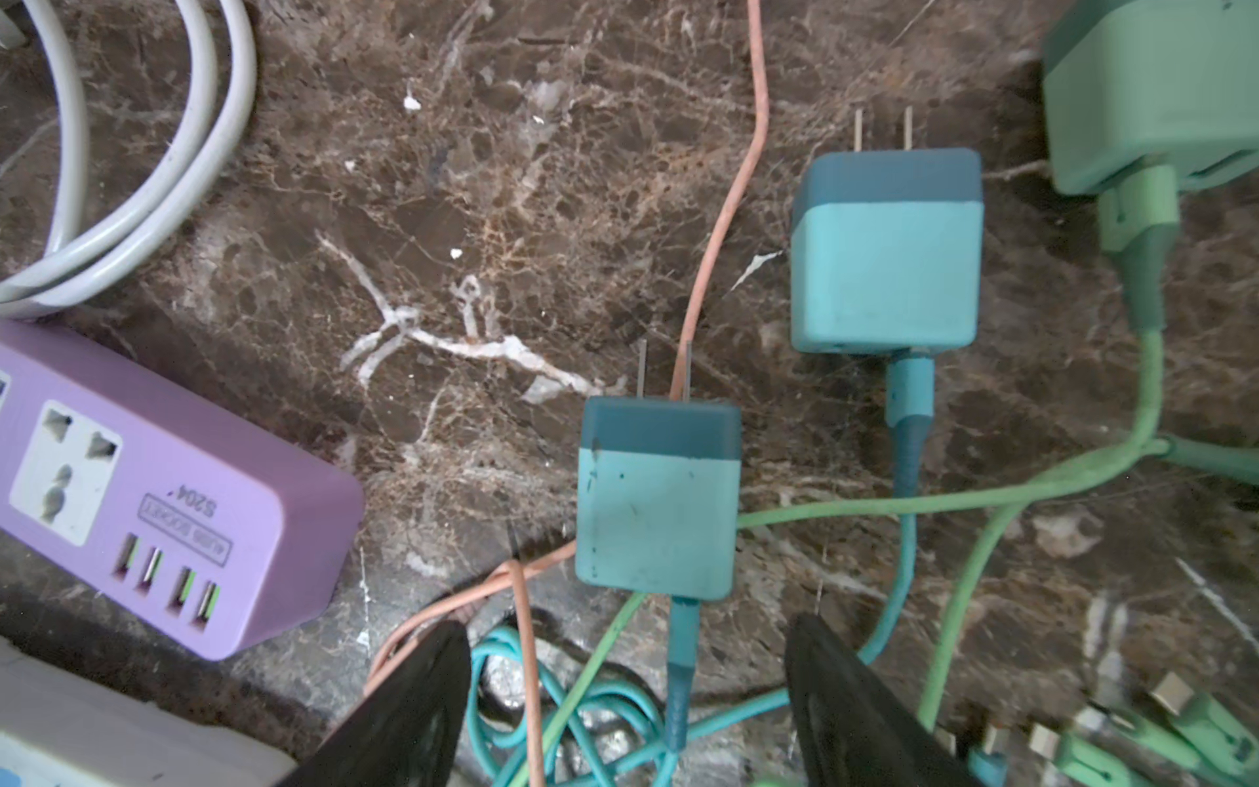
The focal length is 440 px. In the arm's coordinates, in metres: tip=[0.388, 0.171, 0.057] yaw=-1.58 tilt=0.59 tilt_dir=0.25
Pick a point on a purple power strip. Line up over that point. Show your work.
Purple power strip: at (172, 504)
Where the gripper would land: (645, 584)
Error right in the picture ≈ -0.136 m
Error up in the picture ≈ 0.023 m
Picture right, in the arm's axes = (cos(yaw), sin(yaw)) = (cos(-1.58), sin(-1.58)) = (-0.009, -1.000)
Picture up, in the arm's axes = (-sin(yaw), cos(yaw)) = (1.000, -0.009)
Move = error right * picture right + error up * picture up = -0.136 * (-0.009, -1.000) + 0.023 * (1.000, -0.009) = (0.024, 0.136) m
Target = tip + move = (0.388, 0.171) + (0.024, 0.136) = (0.412, 0.307) m
Distance to move = sqrt(0.024^2 + 0.136^2) = 0.138 m
Lined up to begin with (within 0.02 m)? 0.138 >= 0.02, so no
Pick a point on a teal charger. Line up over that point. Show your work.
Teal charger: at (889, 208)
Where the gripper would land: (645, 584)
Error right in the picture ≈ 0.063 m
Error up in the picture ≈ 0.093 m
Picture right, in the arm's axes = (cos(yaw), sin(yaw)) = (cos(-1.58), sin(-1.58)) = (-0.009, -1.000)
Picture up, in the arm's axes = (-sin(yaw), cos(yaw)) = (1.000, -0.009)
Move = error right * picture right + error up * picture up = 0.063 * (-0.009, -1.000) + 0.093 * (1.000, -0.009) = (0.092, -0.064) m
Target = tip + move = (0.388, 0.171) + (0.092, -0.064) = (0.480, 0.107) m
Distance to move = sqrt(0.092^2 + (-0.064)^2) = 0.112 m
Lined up to begin with (within 0.02 m)? 0.112 >= 0.02, so no
